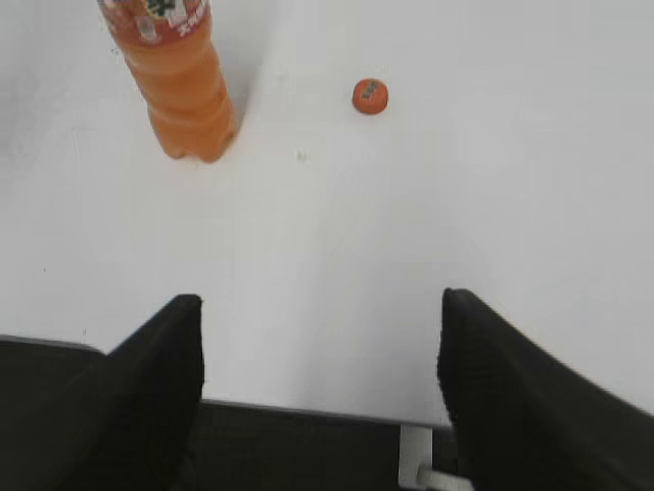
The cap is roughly 1.1 inches across.
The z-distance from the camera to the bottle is 12.4 inches.
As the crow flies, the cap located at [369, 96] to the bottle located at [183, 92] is 6.0 inches.
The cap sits 15.8 inches from the camera.
